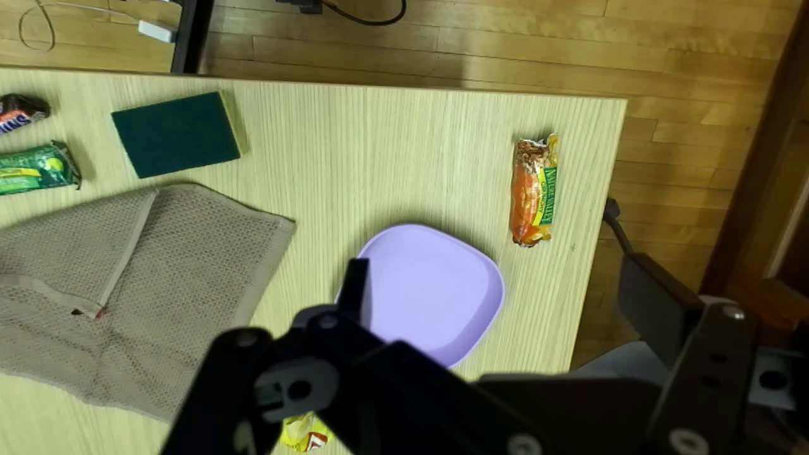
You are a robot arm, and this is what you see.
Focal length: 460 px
1. What's the camera's distance to the brown cloth at pixel 155,260, in cm? Digits only.
53.3
2. What's the camera's distance to the green sponge at pixel 175,133, in cm? Digits only.
46.7
3. What's the camera's distance to the lilac plate at pixel 437,280, in cm? Digits only.
56.1
4. What is the true length of the green sponge at pixel 175,133, not its size in pixels, in cm? Digits only.
11.1
